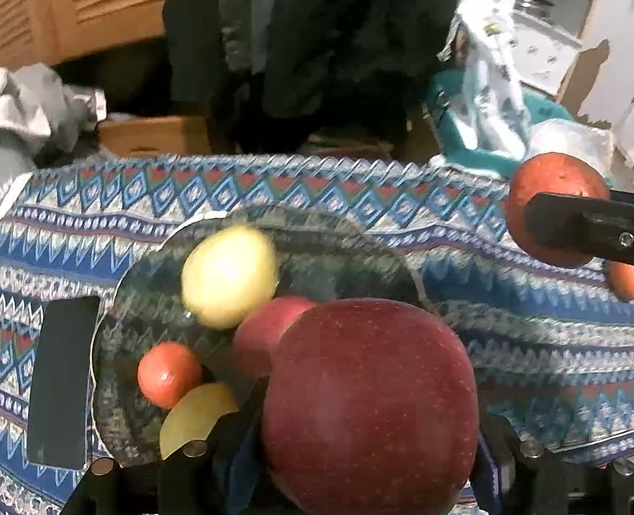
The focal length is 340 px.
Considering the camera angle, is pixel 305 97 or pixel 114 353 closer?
pixel 114 353

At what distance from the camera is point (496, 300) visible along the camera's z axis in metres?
0.26

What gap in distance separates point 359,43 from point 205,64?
26.0 cm

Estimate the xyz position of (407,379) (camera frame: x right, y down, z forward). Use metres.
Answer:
(0.020, 0.028, 0.072)

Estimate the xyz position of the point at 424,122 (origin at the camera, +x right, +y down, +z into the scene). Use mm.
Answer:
(184, -246, 549)

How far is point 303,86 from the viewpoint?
0.47 meters

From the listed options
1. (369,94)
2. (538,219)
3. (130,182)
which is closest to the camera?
(538,219)

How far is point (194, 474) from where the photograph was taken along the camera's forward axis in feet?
0.21

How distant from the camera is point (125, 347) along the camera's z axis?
0.25 metres

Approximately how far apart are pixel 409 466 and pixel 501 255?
0.942 ft

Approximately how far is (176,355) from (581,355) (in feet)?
1.17

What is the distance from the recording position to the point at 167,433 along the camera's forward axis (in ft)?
0.52

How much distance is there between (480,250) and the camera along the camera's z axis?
0.939 ft

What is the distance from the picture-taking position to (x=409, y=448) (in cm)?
6.4

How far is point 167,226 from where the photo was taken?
314mm

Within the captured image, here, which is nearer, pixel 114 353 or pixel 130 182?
pixel 114 353

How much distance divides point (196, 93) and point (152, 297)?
0.41 meters

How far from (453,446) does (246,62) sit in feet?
1.86

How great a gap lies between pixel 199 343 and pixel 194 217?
0.13 meters

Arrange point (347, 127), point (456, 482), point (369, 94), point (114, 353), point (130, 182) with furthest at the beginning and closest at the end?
point (347, 127) → point (369, 94) → point (130, 182) → point (114, 353) → point (456, 482)

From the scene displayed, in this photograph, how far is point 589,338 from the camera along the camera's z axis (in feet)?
0.84

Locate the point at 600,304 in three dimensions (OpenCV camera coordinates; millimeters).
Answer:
(323, 45, 283)

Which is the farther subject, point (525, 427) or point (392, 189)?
point (392, 189)
